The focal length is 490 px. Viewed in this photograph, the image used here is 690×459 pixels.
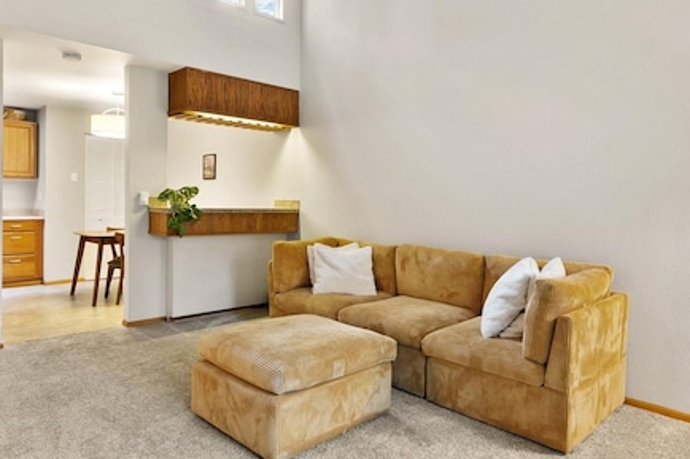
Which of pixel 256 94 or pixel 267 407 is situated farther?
pixel 256 94

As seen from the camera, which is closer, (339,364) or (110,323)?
(339,364)

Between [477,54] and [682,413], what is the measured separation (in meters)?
2.69

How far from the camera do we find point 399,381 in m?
3.12

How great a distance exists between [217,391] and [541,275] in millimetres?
1781

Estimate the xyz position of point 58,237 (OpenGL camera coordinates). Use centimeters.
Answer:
(-377, -8, -685)

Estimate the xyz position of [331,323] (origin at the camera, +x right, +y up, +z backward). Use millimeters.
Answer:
(-68, -533, -2897)

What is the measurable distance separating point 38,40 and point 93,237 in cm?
225

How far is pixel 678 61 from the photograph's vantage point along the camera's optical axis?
2.60 metres

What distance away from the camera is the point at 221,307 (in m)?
5.20

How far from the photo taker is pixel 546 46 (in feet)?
10.5

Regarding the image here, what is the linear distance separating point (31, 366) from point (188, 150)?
3305 millimetres

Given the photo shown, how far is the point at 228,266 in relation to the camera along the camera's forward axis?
5.20 metres

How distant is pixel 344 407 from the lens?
8.19ft

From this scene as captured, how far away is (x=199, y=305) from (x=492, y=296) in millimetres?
3214

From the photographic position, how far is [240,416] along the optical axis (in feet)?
7.93

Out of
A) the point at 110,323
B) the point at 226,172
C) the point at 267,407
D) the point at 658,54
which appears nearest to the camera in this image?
the point at 267,407

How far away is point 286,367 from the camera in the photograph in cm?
226

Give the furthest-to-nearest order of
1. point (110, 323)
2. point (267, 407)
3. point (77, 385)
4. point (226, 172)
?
point (226, 172) > point (110, 323) > point (77, 385) > point (267, 407)

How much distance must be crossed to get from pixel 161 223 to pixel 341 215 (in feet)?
5.43

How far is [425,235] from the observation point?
4.11 meters

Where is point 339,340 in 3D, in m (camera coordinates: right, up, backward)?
(-0.02, -0.55, -2.53)
